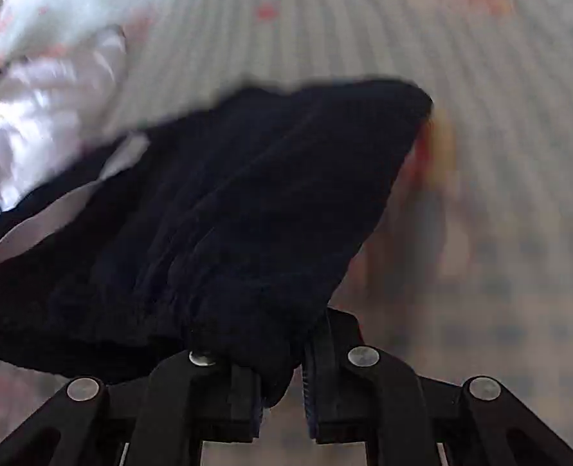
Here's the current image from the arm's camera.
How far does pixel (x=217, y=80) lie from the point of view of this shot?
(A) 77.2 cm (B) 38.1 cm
B
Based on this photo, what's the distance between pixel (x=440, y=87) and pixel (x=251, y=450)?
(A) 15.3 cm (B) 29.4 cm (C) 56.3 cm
B
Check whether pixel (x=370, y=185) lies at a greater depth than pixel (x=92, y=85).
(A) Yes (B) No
B
